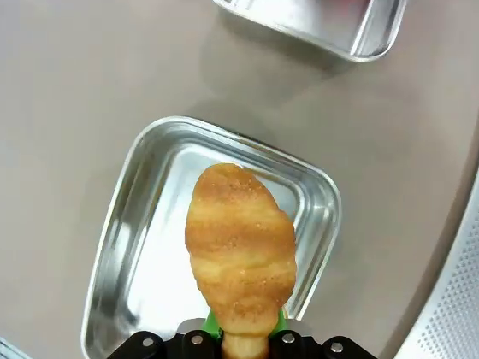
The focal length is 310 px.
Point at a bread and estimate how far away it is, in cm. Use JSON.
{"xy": [239, 235], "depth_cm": 10.4}
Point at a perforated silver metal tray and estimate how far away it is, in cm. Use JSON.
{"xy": [462, 352], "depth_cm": 25.7}
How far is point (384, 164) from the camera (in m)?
0.228
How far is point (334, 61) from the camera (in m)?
0.216
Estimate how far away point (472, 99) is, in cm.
22.3
